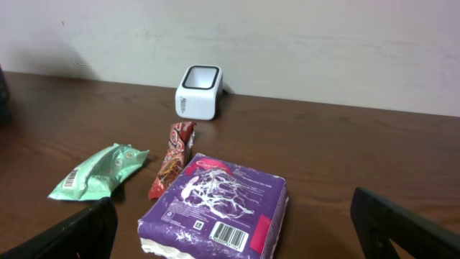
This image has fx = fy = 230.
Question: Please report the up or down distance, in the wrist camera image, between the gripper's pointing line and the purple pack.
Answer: Down: 0.097 m.

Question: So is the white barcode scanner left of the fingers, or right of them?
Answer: Left.

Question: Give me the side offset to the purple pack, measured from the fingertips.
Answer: Left: 0.014 m.

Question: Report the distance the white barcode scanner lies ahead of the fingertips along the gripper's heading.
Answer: 0.381 m.

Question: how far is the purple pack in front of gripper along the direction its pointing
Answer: 0.092 m.

